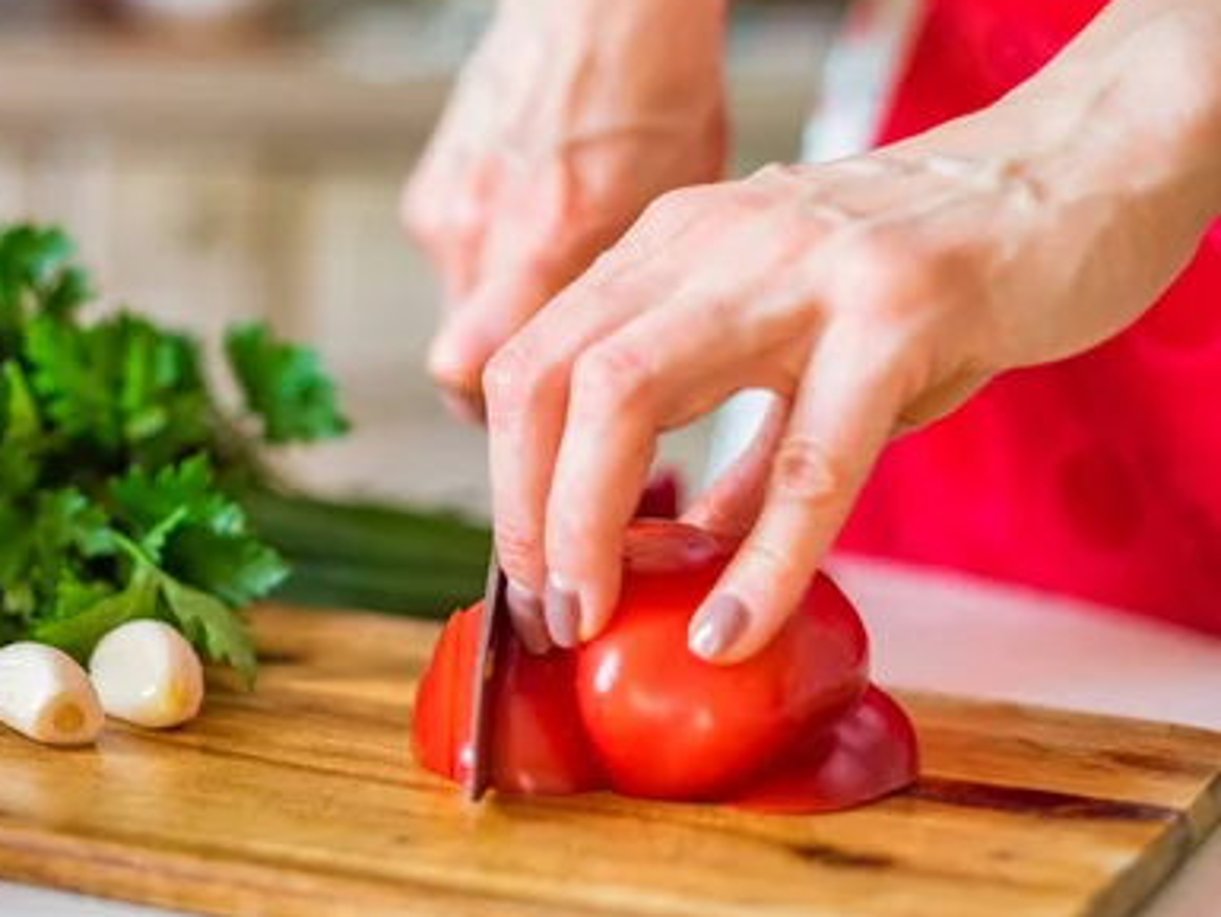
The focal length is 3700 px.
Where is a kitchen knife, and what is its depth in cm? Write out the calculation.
Position in the image: (486, 683)
Opposite edges: (474, 801), (493, 553)
Size in the image = sqrt((493 - 474)**2 + (801 - 553)**2) = 249 px
Physical size ~ 5.8 cm
Distance = focal length * physical size / size in the image = 3700 * 5.8 / 249 = 86.2 cm
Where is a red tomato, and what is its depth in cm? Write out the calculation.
Position in the image: (696, 696)
Opposite edges: (578, 683), (867, 664)
Size in the image = sqrt((867 - 578)**2 + (683 - 664)**2) = 290 px
Physical size ~ 6.8 cm
Distance = focal length * physical size / size in the image = 3700 * 6.8 / 290 = 86.8 cm
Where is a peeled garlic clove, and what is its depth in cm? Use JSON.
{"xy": [36, 696], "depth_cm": 90.6}
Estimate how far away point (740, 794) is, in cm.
86.9
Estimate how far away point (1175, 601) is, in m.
1.17
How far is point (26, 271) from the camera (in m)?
1.08
